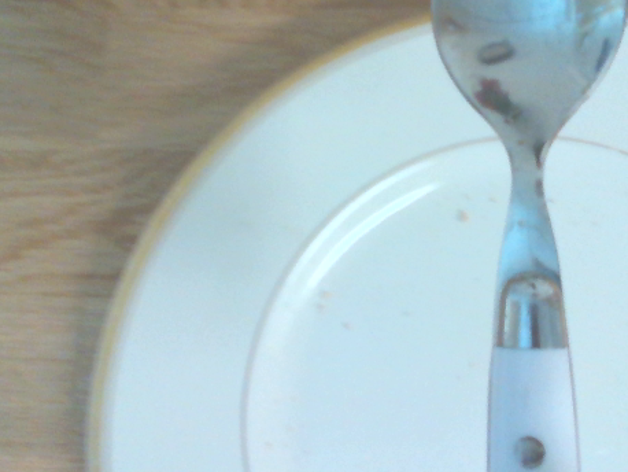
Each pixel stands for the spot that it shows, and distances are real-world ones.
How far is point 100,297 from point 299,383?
73 millimetres

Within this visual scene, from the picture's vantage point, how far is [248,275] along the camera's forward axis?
268 millimetres

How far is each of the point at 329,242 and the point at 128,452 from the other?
89 millimetres

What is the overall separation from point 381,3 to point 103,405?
0.526 feet

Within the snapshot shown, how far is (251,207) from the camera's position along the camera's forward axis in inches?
10.47

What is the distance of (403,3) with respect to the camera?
285 mm

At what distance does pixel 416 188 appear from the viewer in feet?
0.90

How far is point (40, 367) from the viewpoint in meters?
0.28

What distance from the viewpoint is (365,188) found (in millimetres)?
271

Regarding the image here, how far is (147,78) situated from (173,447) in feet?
0.40

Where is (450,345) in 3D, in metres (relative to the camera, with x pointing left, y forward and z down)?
(-0.045, 0.274, 0.036)

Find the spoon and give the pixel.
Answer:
(531, 13)

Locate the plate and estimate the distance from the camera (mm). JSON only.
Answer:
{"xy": [191, 328], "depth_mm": 265}

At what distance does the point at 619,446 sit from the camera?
0.27 metres

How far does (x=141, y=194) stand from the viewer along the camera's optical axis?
0.29m

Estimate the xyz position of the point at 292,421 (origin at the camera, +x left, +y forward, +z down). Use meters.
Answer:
(0.007, 0.272, 0.060)
